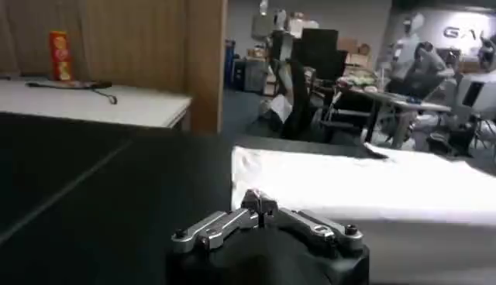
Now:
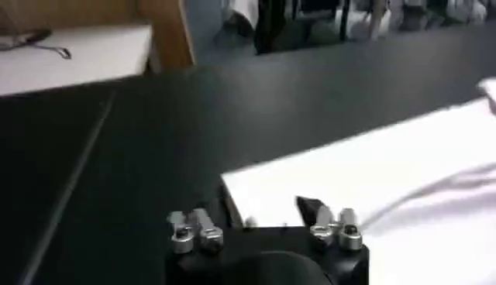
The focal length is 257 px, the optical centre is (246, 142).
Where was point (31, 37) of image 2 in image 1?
[94, 84]
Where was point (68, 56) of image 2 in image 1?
[114, 103]
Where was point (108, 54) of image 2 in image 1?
[147, 109]
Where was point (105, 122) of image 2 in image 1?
[118, 154]
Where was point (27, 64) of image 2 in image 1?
[81, 101]
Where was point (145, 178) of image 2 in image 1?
[129, 205]
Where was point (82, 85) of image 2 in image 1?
[114, 124]
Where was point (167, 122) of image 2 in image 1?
[170, 167]
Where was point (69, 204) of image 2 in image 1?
[51, 209]
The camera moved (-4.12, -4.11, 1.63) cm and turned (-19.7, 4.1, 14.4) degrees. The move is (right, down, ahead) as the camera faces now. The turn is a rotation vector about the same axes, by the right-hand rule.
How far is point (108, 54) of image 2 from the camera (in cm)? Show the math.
Match in image 1: (147, 109)
Lens distortion: small
Without the rotation = (147, 109) rotated by (19.7, -4.1, -14.4) degrees = (97, 42)
Shift in y = 42 - 54 = -12 px
Pixels from centre = 42 - 142 = -100 px
Depth = (focal length * move down - pixels from centre * move ahead) / shift = (257 * (-4.11) - (-100) * 1.63) / (-12) = (-1056.27 - (-163)) / (-12) = -893.27 / (-12) = 74.4 cm
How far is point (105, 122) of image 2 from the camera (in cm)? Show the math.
Match in image 1: (118, 154)
Lens distortion: small
Without the rotation = (118, 154) rotated by (19.7, -4.1, -14.4) degrees = (87, 100)
Shift in y = 100 - 122 = -22 px
Pixels from centre = 100 - 142 = -42 px
Depth = (focal length * move down - pixels from centre * move ahead) / shift = (257 * (-4.11) - (-42) * 1.63) / (-22) = (-1056.27 - (-68.46)) / (-22) = -987.81 / (-22) = 44.9 cm
